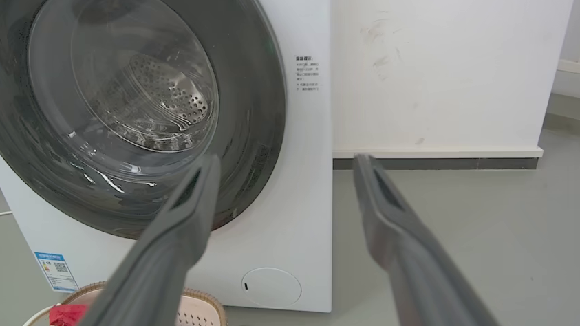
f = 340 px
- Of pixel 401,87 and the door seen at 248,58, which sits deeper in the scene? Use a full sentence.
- Between pixel 401,87 and the door seen at 248,58, the object deeper in the scene is pixel 401,87.
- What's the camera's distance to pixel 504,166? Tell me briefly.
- Pixel 504,166 appears at a camera distance of 1110 millimetres.
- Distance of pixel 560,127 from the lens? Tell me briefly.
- The z-distance from the camera to pixel 560,127 is 1327 millimetres.
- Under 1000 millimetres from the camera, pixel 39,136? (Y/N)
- Y
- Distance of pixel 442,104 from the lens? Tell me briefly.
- The camera sees pixel 442,104 at a depth of 1034 millimetres.
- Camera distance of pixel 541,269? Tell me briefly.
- The camera is separated from pixel 541,269 by 760 millimetres.
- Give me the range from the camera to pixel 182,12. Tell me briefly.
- In camera coordinates, pixel 182,12 has a depth of 399 millimetres.
